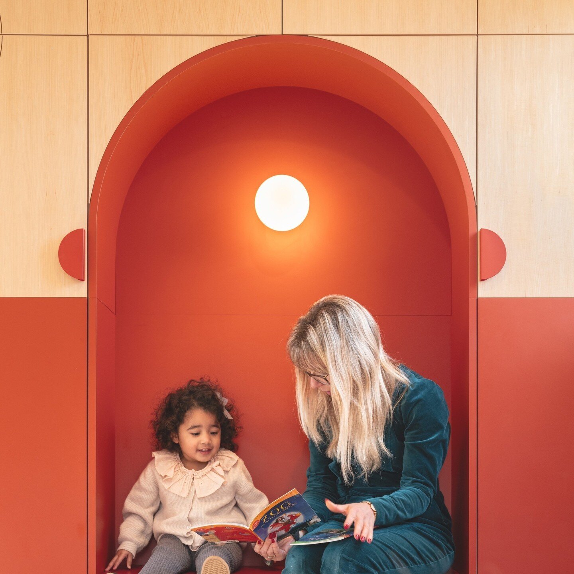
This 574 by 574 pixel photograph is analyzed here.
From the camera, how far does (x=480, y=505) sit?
262 cm

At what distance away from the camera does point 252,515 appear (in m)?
2.96

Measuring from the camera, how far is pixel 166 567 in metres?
2.72

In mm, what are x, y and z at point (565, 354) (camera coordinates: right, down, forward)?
(1102, 267, 2672)

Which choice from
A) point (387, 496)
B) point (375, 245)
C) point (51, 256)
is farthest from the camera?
point (375, 245)

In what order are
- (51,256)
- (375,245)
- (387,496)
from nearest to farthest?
(387,496), (51,256), (375,245)

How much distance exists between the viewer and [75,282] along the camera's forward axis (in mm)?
2695

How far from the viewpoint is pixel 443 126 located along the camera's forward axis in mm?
2748

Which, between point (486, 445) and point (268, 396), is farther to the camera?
point (268, 396)

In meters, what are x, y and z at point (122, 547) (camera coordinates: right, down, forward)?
(-0.70, 1.10, 2.84)

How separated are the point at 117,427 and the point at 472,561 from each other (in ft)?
5.38

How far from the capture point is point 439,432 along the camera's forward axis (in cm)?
240

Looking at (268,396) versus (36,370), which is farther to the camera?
(268,396)

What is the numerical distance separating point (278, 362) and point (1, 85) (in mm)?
1684

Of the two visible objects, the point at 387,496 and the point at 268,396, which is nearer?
the point at 387,496

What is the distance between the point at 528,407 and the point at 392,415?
59cm

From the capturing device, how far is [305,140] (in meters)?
3.25

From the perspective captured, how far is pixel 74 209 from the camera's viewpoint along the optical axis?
272 centimetres

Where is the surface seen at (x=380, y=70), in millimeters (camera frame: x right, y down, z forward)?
(384, -883, 2754)

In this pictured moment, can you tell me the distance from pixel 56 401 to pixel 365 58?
1853 millimetres

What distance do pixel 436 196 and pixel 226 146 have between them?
1036 millimetres

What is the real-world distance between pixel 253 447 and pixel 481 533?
1082mm

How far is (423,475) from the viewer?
2.38 meters
